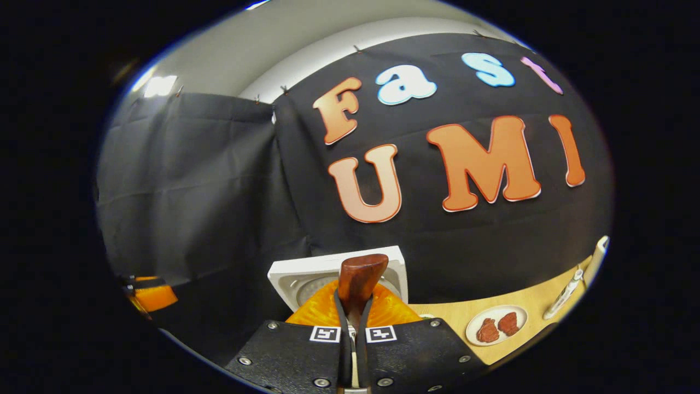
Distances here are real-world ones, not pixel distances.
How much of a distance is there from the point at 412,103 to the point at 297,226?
2.666 ft

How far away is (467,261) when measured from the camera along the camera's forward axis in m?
0.503

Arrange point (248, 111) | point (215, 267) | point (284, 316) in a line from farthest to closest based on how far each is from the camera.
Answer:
point (248, 111) > point (284, 316) > point (215, 267)

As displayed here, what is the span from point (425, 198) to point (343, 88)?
64.5cm

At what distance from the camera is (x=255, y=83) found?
37.47 inches

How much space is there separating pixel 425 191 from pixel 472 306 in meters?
0.510

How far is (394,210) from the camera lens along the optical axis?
2.063 feet

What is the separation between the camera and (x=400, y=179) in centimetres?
60.1

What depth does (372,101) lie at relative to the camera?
23.64 inches

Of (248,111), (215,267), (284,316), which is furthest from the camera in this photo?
(248,111)

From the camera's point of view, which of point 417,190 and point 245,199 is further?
point 245,199

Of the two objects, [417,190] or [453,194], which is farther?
[417,190]

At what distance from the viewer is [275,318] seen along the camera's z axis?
22.40 inches

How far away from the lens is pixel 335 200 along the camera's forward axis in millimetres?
792

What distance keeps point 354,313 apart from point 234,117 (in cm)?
106.8

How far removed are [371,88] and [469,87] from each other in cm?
40.0

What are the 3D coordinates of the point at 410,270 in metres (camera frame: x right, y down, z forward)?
(0.237, 0.322, 0.634)

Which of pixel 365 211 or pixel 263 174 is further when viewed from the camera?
pixel 263 174

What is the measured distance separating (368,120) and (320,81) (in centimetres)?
43.9

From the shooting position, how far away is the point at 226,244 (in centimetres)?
53.9

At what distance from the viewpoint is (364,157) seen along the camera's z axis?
65.9 centimetres

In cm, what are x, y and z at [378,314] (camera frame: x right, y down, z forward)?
(1.6, 7.9, 8.5)

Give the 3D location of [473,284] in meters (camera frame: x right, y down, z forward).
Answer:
(0.477, 0.371, 0.486)
